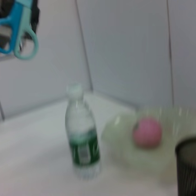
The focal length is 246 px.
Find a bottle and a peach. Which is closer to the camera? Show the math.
Bottle: pixel (82, 135), depth ≈ 46.5 cm
Peach: pixel (147, 131), depth ≈ 53.4 cm
Compare the depths: 46.5 < 53.4
Answer: bottle
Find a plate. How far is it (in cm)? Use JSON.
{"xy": [123, 135], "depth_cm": 58.8}
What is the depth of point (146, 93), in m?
0.71
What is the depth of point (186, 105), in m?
0.59
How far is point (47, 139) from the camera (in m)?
0.69
